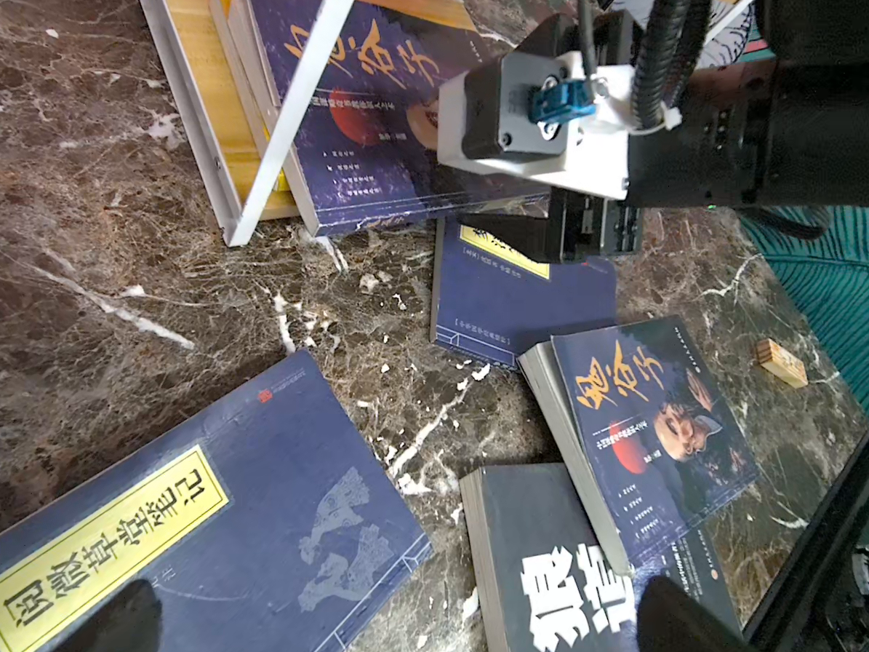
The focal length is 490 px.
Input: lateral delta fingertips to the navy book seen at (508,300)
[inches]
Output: Right 3.7 in.
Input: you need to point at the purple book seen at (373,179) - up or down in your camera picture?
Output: Up.
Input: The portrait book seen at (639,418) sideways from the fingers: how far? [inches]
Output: Right 7.7 in.
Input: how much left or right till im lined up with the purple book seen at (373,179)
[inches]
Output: Left 0.3 in.
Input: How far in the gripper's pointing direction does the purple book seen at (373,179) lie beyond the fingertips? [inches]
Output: 9.2 in.
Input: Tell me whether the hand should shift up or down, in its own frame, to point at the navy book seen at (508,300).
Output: Down.
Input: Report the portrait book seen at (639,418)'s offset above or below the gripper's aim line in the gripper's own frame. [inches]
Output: Down 5.7 in.
